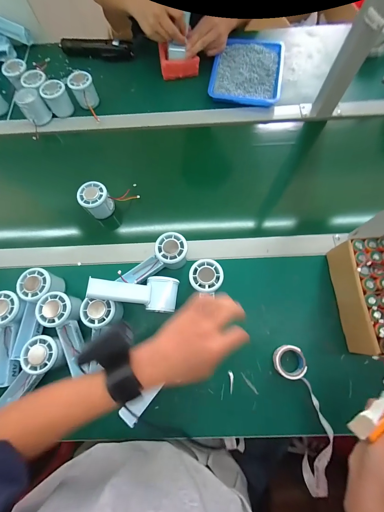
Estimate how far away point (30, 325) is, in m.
0.384
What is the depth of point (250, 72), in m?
0.586
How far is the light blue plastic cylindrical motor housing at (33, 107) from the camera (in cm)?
55.6
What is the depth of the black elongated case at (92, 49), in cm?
63.5
